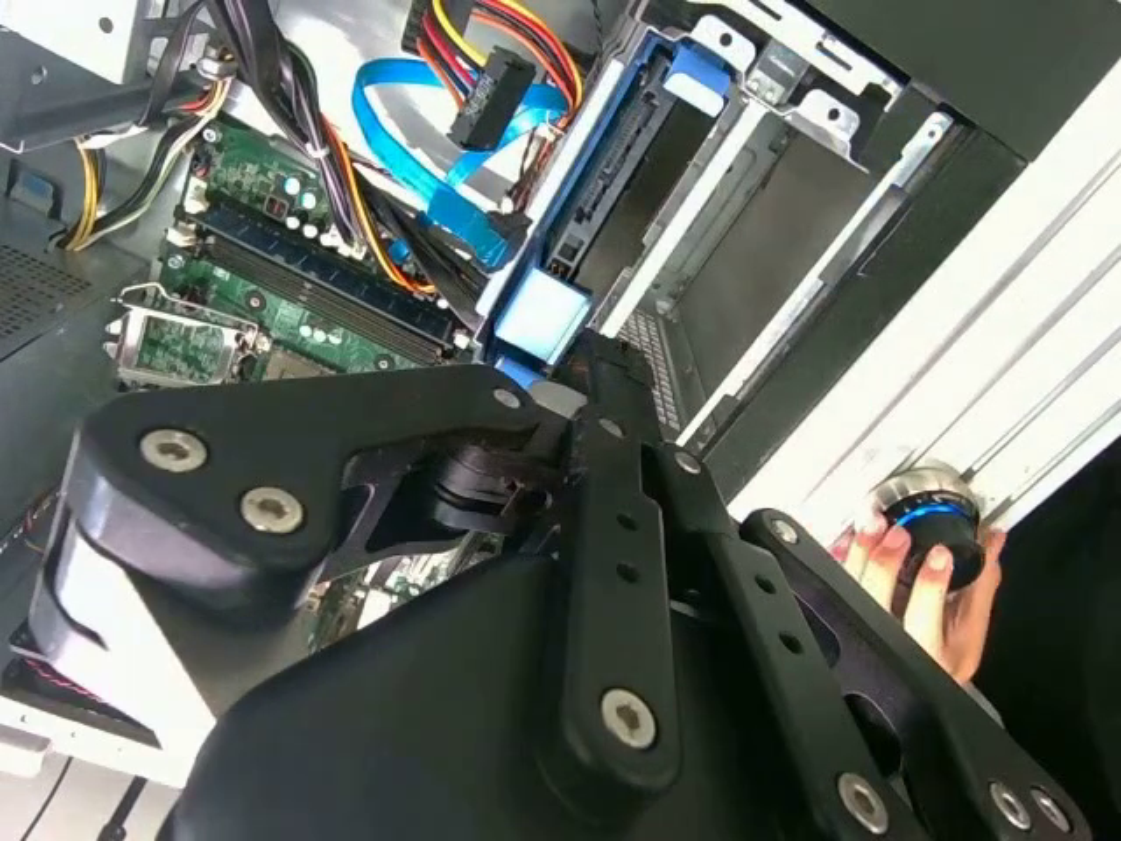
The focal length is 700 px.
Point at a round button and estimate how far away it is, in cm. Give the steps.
Pixel: (927, 512)
Opposite edges: (907, 470), (970, 583)
Size in pixels = √((970 - 907)² + (583 - 470)²) = 129 px
True size ≈ 7.6 cm
Depth = focal length · true size / size in pixels = 700 · 7.6 / 129 = 41.2 cm
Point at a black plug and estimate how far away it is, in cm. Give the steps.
Pixel: (493, 84)
Opposite edges: (467, 151), (517, 55)
Size in pixels = √((517 - 467)² + (151 - 55)²) = 108 px
True size ≈ 2.6 cm
Depth = focal length · true size / size in pixels = 700 · 2.6 / 108 = 16.9 cm
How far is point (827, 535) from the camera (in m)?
0.47
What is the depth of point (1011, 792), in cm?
8.1
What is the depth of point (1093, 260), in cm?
36.8
